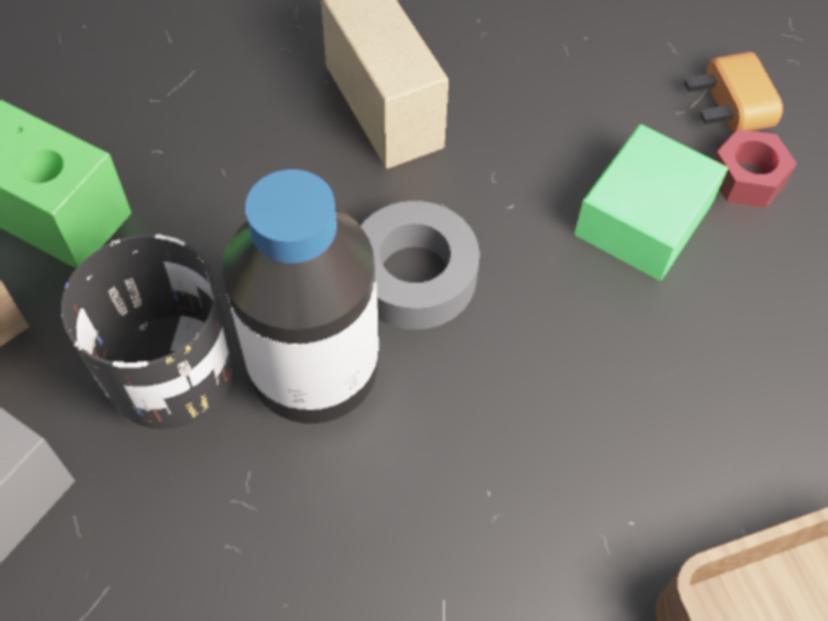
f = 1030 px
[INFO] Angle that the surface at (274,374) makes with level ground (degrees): 90
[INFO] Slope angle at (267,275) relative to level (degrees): 57
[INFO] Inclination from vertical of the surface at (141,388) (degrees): 1
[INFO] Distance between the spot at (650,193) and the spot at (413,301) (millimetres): 120
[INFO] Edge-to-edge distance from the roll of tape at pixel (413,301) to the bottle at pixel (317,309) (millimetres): 8
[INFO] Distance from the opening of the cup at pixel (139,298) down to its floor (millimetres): 59
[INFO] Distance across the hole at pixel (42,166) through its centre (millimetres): 19
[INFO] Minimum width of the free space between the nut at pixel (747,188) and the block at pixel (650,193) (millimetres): 8
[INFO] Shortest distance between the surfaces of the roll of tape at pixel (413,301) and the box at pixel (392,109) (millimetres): 35
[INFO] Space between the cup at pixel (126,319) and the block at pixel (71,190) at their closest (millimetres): 40
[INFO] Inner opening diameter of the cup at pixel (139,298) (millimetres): 57
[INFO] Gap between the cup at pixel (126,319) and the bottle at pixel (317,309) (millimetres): 5
